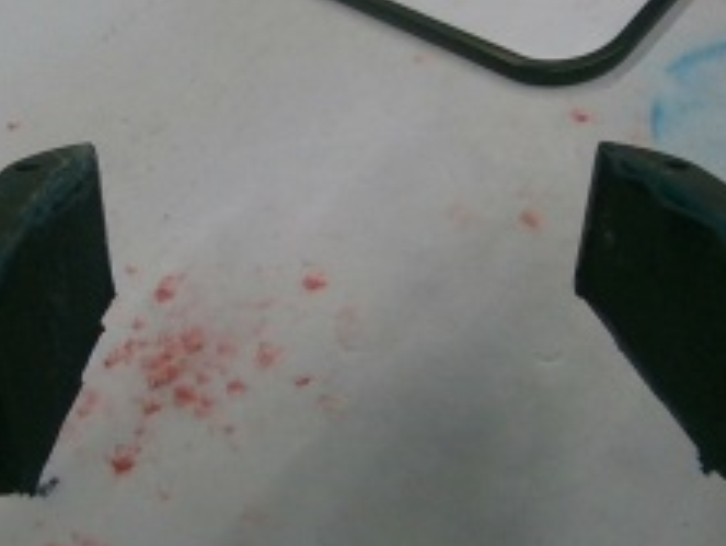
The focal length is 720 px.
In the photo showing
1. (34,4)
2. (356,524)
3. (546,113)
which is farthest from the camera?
(34,4)

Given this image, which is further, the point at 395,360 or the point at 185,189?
the point at 185,189

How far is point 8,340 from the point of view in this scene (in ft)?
0.250

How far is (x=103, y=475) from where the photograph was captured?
0.133m

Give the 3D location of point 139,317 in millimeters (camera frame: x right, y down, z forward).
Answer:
(-48, 9, 149)

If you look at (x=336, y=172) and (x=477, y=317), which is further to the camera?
(x=336, y=172)

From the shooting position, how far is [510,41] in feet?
0.549

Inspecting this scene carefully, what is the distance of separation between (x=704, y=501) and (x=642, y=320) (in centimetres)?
3.7

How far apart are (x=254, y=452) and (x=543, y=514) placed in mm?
51

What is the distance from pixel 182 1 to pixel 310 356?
0.393 feet

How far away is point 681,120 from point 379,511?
0.333ft

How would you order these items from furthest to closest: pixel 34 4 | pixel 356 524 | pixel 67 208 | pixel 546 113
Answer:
pixel 34 4
pixel 546 113
pixel 356 524
pixel 67 208

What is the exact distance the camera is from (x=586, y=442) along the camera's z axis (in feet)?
0.409

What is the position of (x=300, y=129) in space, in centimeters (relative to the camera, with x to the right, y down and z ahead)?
(-1.5, -3.4, 16.8)

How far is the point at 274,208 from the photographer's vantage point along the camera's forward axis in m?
0.158

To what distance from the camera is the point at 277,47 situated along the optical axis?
183 millimetres

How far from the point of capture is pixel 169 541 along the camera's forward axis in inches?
4.96

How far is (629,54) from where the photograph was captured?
16.4 centimetres

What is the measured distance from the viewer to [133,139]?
6.91 inches

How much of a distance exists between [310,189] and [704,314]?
9.1 centimetres

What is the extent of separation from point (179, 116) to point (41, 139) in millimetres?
39

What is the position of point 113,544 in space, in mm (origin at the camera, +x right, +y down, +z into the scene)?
(-45, 49, 127)

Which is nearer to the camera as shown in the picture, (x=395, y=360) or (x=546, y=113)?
(x=395, y=360)
